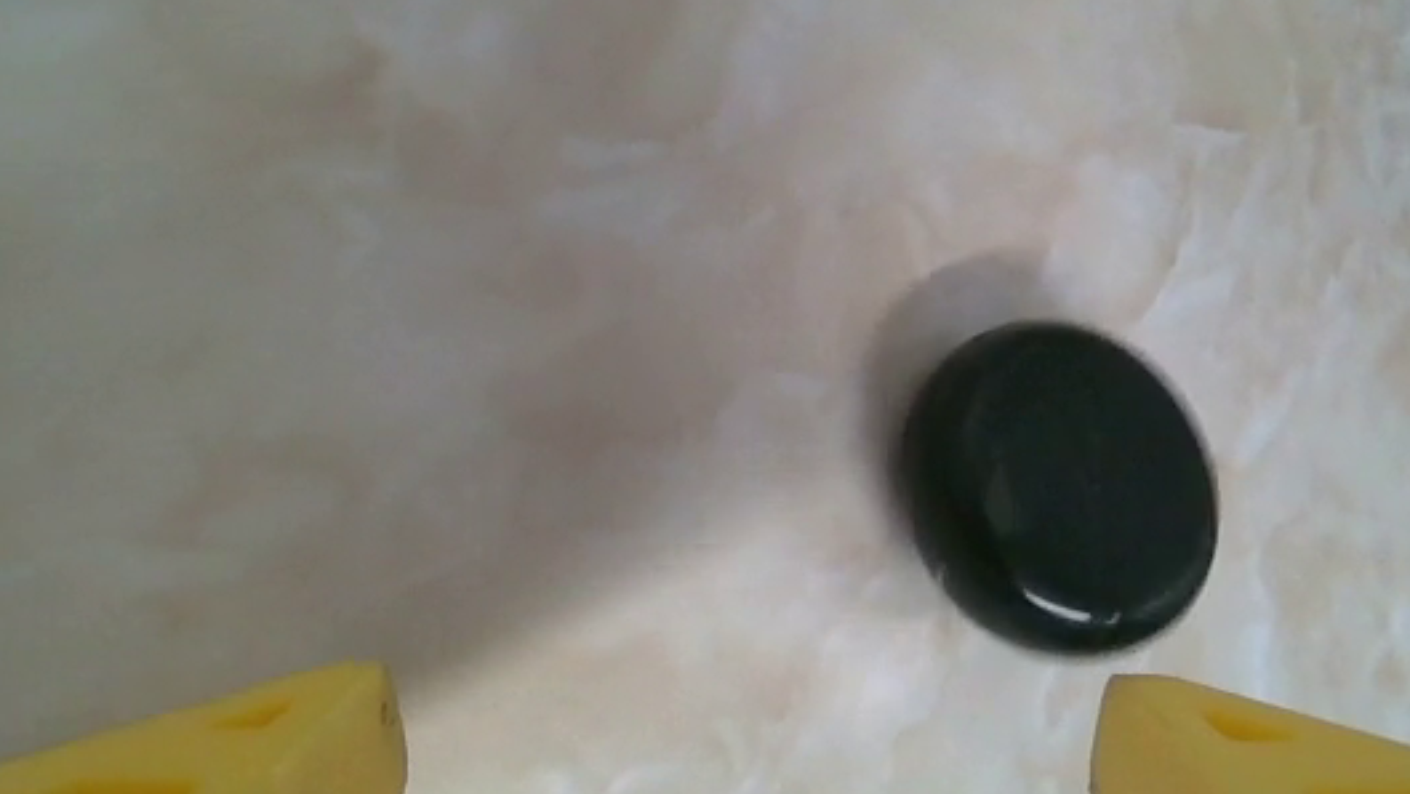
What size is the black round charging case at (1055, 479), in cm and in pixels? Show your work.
Actual span: about 4.7 cm
Opposite edges: (1007, 326), (1110, 652)
Span in pixels = sqrt((1110 - 1007)^2 + (652 - 326)^2) = 342 px
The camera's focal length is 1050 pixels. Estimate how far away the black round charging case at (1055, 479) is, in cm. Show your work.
Depth = focal length * actual span / span in pixels = 1050 * 4.7 / 342 = 14.4 cm
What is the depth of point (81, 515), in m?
0.101
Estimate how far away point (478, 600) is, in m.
0.122
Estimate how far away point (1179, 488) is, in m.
0.151
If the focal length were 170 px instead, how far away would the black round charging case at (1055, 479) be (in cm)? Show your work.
Depth = focal length * actual span / span in pixels = 170 * 4.7 / 342 = 2.3 cm
